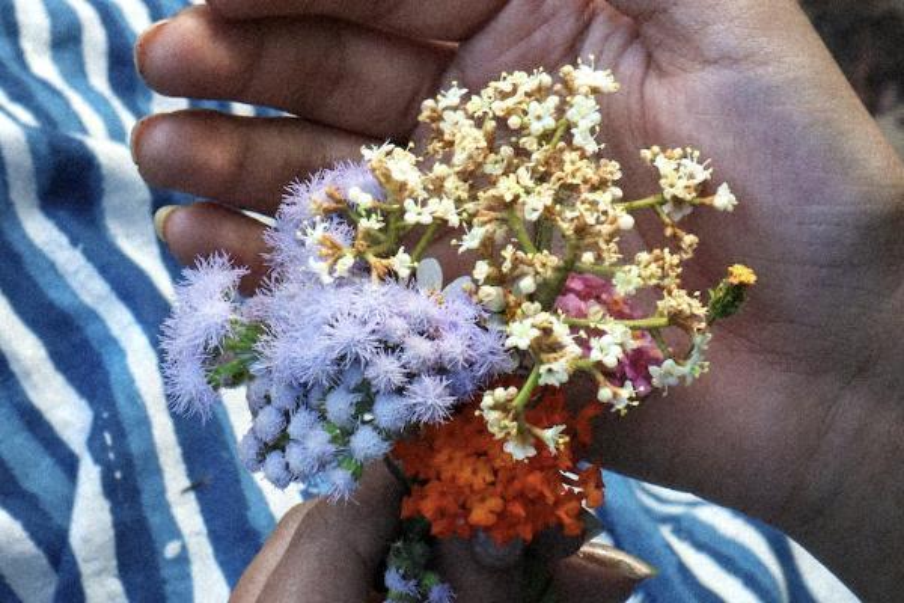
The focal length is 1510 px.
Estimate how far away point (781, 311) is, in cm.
32.0
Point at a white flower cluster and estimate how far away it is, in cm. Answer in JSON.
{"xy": [686, 181], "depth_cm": 26.9}
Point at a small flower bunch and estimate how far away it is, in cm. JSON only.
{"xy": [499, 478], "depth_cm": 26.1}
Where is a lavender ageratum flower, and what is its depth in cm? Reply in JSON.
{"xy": [360, 371], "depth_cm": 25.8}
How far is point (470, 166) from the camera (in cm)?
26.9
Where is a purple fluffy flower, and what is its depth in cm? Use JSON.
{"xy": [198, 332], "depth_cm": 27.3}
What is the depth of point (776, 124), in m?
0.305
